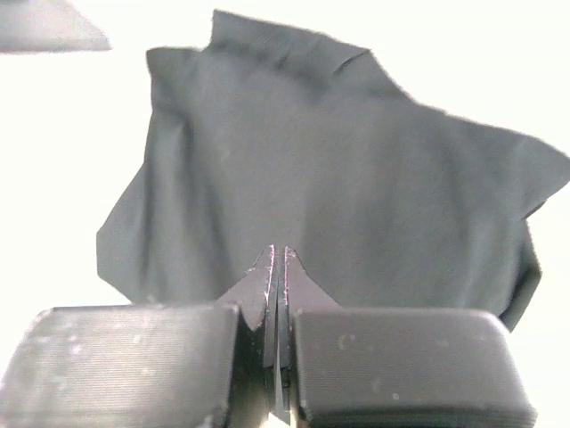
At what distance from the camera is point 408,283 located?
179 millimetres

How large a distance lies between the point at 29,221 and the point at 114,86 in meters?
0.146

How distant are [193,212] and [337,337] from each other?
21.2 cm

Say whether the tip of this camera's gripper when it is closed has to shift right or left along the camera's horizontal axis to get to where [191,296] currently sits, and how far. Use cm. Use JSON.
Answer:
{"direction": "left", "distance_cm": 6.1}

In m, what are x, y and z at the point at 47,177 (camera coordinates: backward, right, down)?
(-0.303, -0.209, -0.031)

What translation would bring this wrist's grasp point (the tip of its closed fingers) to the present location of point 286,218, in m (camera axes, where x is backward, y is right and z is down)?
(-0.058, 0.003, -0.015)

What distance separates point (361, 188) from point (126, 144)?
196 mm

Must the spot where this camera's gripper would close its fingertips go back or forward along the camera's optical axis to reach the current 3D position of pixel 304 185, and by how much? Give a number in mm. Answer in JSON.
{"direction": "forward", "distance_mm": 55}

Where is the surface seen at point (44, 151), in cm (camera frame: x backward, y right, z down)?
(-30.2, -21.2, -5.5)

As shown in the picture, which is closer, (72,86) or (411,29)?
(411,29)

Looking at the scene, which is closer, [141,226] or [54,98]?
[141,226]

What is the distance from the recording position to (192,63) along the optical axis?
0.253m

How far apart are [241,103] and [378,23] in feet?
0.345

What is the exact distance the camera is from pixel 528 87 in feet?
0.683

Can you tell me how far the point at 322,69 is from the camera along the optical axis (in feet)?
0.771

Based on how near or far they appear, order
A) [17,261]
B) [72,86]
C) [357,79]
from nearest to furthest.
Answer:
[357,79]
[72,86]
[17,261]

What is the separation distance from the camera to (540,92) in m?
0.207

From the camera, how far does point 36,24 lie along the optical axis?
0.136 metres

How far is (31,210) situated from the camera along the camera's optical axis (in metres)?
0.309

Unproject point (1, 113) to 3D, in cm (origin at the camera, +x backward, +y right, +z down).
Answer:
(-31.3, -25.8, -9.0)

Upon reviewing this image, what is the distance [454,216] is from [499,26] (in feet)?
0.426

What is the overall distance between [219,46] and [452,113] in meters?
0.169

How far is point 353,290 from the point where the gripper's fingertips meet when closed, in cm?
6.3

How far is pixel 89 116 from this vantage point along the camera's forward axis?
28.9 cm

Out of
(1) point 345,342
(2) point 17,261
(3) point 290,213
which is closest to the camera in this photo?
(1) point 345,342

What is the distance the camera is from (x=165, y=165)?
0.244m

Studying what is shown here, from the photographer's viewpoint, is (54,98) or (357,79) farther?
(54,98)
